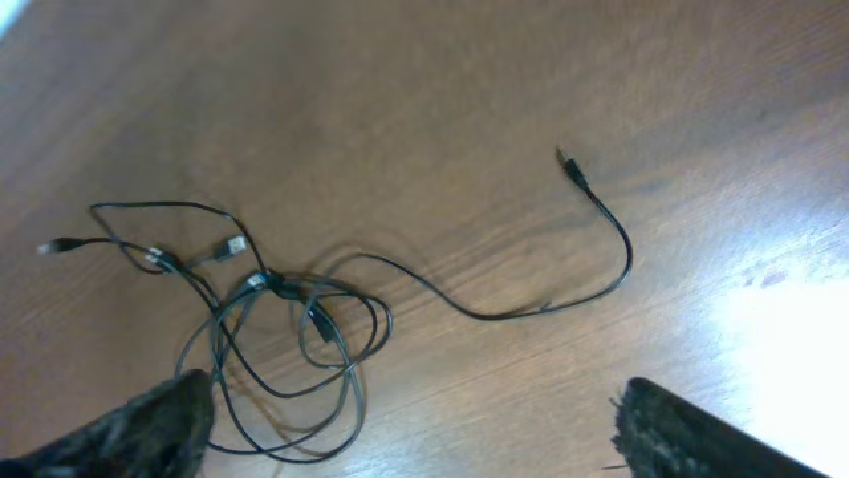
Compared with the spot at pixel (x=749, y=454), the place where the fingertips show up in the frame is higher.
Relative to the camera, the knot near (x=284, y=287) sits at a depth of 14.8 in.
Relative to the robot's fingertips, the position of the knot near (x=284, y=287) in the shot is higher.
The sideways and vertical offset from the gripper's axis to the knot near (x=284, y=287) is 4.8 in to the left and 4.9 in down.
